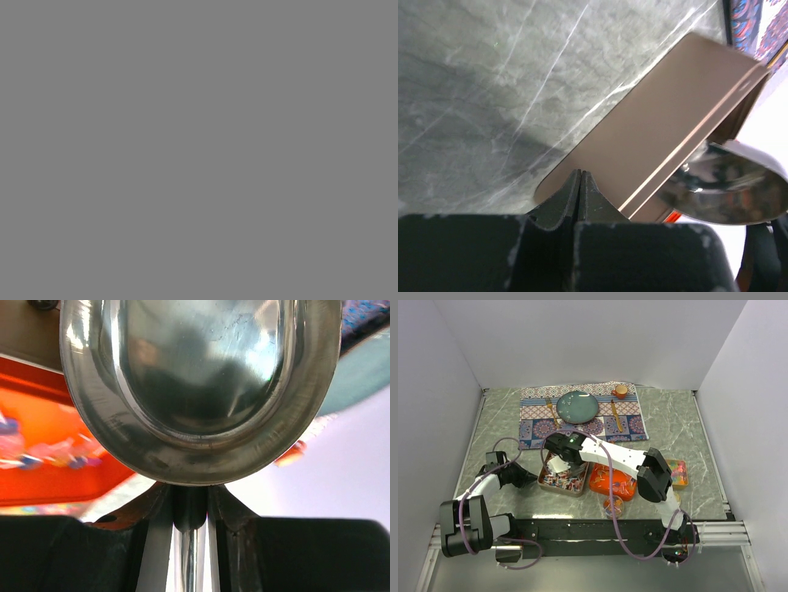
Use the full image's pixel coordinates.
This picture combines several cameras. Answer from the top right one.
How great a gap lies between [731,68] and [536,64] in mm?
129

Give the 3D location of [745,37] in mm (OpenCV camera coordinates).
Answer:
(136, -99, 210)

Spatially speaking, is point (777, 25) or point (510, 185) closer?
point (510, 185)

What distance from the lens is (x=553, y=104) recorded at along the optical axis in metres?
0.126

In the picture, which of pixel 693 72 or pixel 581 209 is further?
pixel 693 72

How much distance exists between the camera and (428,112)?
0.086 metres

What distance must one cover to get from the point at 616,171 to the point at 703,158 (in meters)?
0.138

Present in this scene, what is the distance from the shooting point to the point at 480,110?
10.0 centimetres

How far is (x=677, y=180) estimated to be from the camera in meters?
0.275

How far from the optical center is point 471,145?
0.108 metres

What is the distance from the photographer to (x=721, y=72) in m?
0.158

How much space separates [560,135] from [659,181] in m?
0.069

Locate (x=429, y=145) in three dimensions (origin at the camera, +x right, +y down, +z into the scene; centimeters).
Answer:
(-6.5, -0.1, 9.4)

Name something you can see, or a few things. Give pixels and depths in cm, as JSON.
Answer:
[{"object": "metal tray", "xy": [660, 134], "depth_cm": 15.5}]

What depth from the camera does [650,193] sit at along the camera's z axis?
150 millimetres

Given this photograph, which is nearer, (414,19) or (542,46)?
(414,19)

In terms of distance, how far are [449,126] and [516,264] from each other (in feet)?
0.266

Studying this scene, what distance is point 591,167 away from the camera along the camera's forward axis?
160 millimetres
